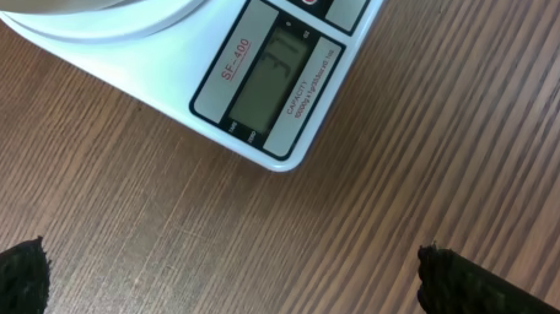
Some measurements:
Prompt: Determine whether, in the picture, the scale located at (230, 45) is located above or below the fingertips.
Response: above

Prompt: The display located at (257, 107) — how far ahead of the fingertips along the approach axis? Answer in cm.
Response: ~11.0 centimeters

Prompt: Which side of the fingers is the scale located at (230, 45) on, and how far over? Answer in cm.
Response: 0.6 centimeters to the left

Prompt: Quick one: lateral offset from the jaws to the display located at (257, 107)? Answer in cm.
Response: 0.8 centimeters to the right

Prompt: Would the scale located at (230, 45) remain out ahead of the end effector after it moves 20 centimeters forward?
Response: no

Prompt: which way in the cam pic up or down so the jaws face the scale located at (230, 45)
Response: up

